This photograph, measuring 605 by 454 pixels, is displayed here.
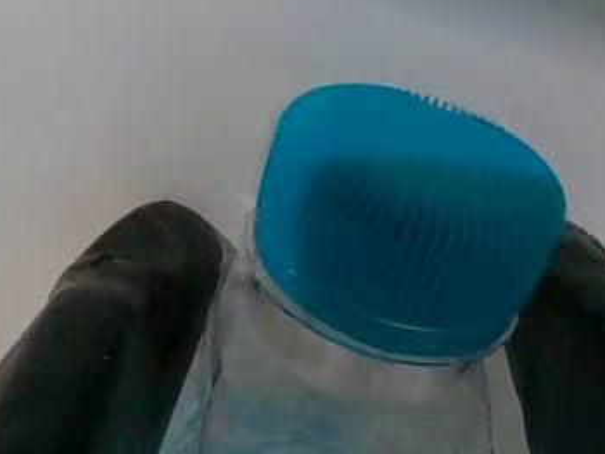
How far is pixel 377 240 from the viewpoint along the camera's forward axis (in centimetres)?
7.5

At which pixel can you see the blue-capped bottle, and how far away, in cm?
(396,270), 7.7 cm

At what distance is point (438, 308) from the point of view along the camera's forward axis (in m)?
0.079

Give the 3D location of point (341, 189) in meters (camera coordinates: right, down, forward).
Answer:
(0.004, -0.004, 0.075)

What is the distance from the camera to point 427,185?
2.96 inches

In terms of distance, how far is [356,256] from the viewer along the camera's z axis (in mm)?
76

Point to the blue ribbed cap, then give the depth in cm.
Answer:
(407, 220), 7.5 cm

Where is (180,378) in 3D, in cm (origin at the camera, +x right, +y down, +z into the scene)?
(-1.3, 1.6, 7.5)

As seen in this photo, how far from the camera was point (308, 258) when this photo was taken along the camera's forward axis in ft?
0.253

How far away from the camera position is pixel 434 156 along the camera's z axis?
0.076 metres

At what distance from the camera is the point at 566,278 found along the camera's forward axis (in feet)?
0.252

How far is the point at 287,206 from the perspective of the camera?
0.077 meters
